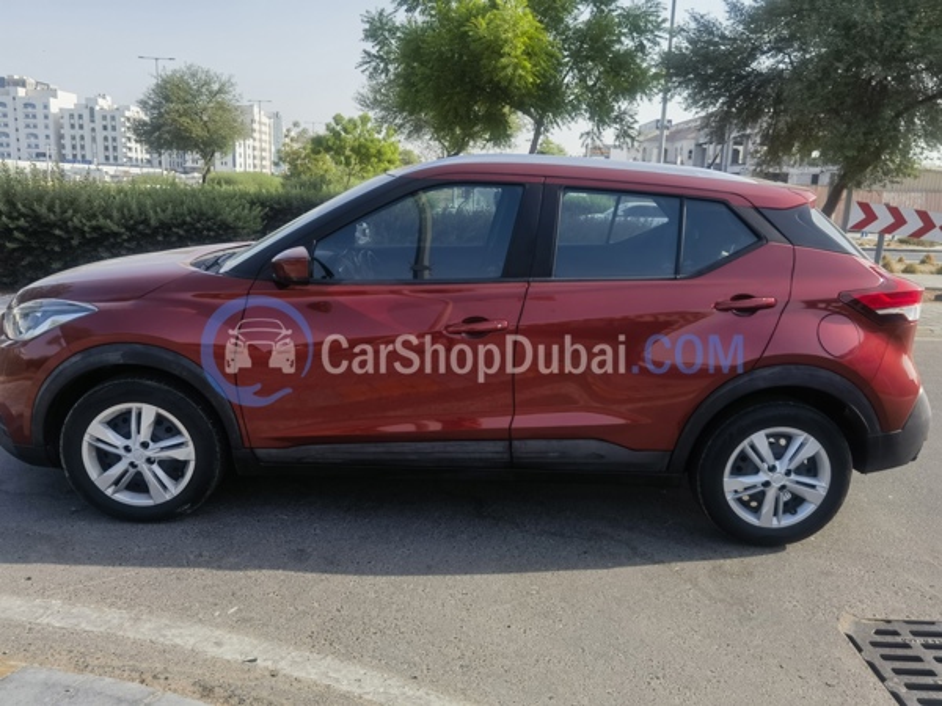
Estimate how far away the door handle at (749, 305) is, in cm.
286.3
